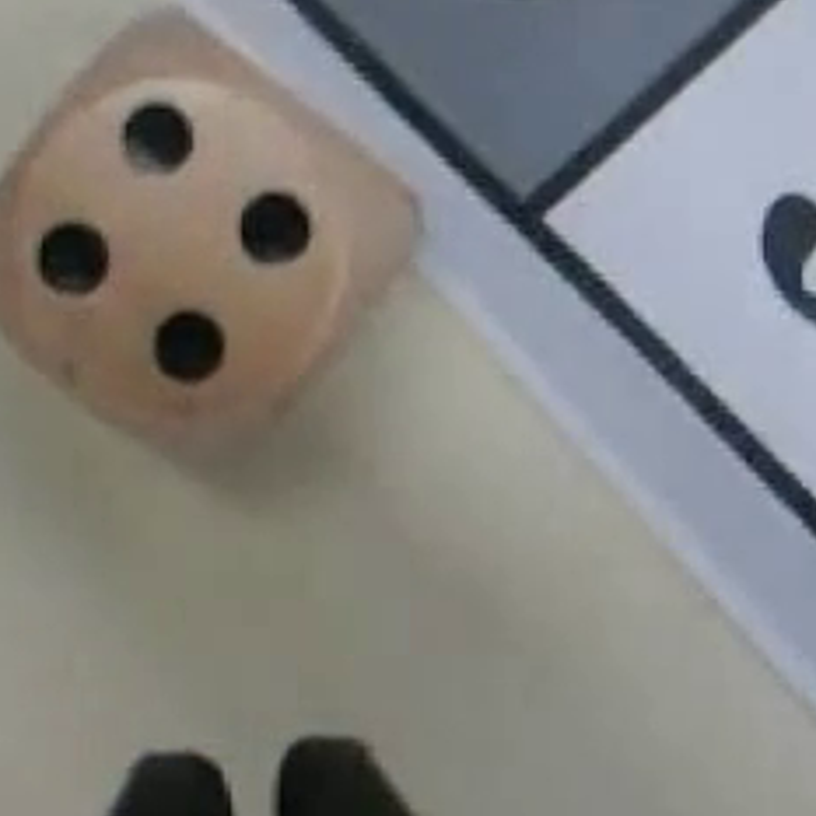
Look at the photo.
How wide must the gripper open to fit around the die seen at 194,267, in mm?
30mm
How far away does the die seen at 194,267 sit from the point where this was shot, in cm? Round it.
14cm
